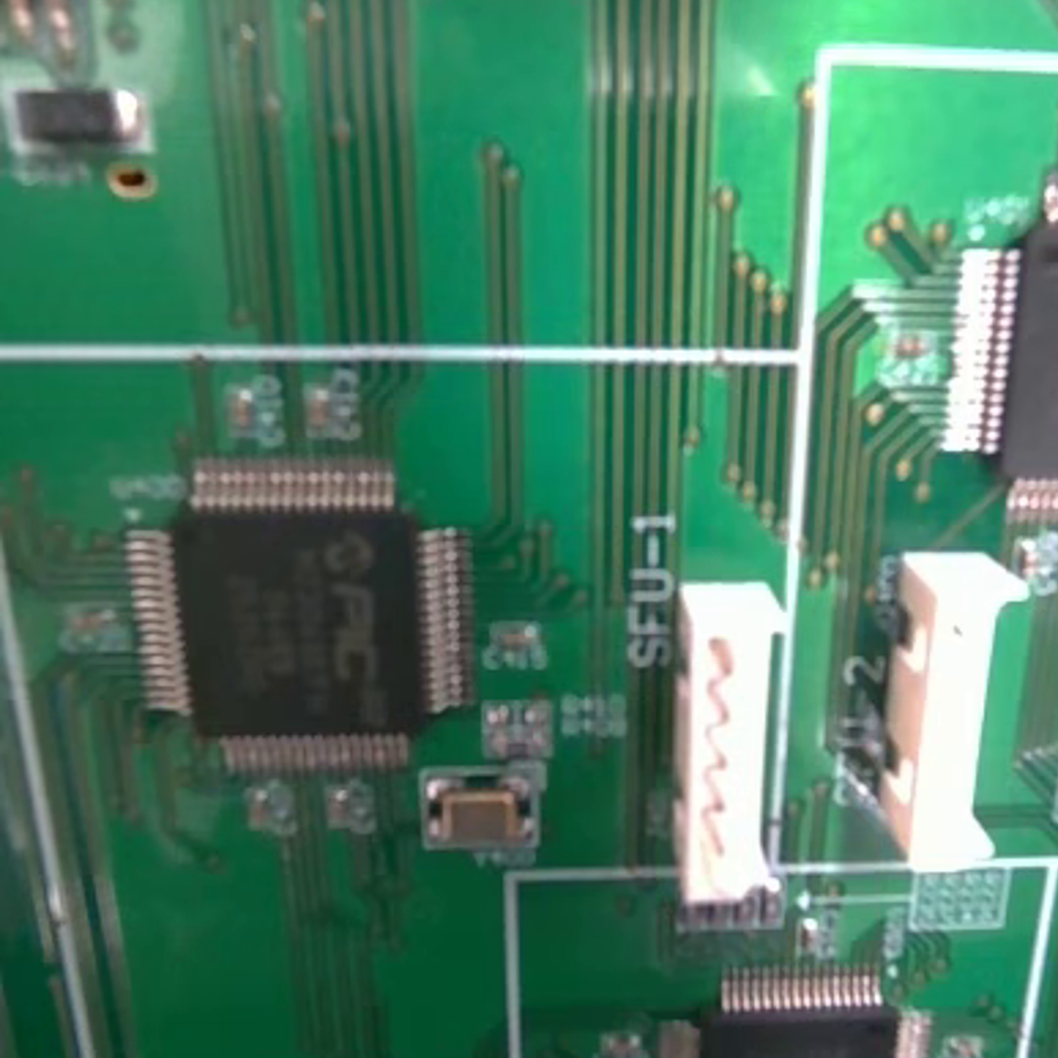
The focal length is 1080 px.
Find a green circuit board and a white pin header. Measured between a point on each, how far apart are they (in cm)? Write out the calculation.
Green circuit board: at (586, 64), depth: about 3.9 cm
White pin header: at (728, 750), depth: about 4.5 cm
Offset in the image plane: about 2.7 cm
Depth offset = 4.5 - 3.9 = 0.6 cm
Distance = sqrt(offset in the image plane^2 + depth offset^2) = sqrt(2.7^2 + 0.6^2) = 2.8 cm
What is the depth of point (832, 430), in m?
0.045
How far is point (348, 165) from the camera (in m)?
0.040
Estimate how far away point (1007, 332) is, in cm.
4.4
